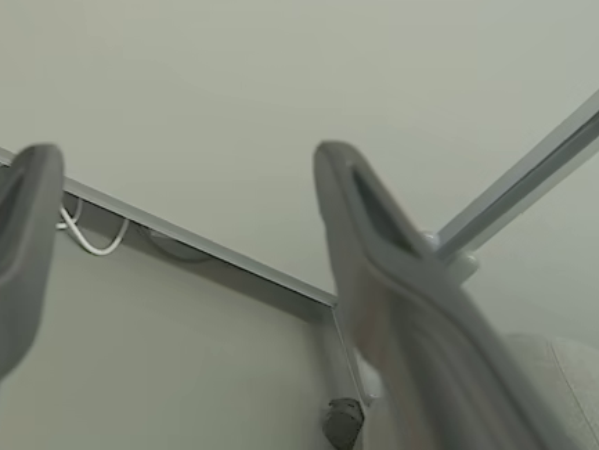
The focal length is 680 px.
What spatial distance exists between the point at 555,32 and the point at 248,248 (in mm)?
455

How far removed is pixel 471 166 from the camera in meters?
0.878

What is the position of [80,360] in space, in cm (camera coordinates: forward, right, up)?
(74.6, -23.8, -14.8)

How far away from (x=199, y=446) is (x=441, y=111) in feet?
1.540

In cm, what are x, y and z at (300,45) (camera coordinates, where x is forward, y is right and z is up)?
(72.0, 0.3, 19.5)

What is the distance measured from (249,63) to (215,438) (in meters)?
0.426

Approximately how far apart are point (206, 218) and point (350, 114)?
0.229 metres

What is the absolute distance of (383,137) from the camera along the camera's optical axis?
82.4 cm

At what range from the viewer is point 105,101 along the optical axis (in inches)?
28.65

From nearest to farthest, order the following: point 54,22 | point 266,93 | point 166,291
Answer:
point 54,22
point 266,93
point 166,291

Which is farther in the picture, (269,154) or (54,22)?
(269,154)

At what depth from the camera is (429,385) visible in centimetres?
7.3

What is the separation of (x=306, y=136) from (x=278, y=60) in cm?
11.0

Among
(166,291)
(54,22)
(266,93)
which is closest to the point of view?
(54,22)

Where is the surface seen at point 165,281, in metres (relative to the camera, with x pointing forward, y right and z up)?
(0.912, -0.179, -0.075)

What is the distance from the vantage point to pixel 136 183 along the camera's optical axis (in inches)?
32.12

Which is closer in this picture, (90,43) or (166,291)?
(90,43)

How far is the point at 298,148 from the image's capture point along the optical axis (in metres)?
0.815

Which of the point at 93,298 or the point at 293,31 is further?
the point at 93,298

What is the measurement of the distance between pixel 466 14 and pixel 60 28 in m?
0.433

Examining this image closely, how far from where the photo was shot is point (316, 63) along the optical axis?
738mm

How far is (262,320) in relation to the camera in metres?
0.998

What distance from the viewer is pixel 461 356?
7.3 cm
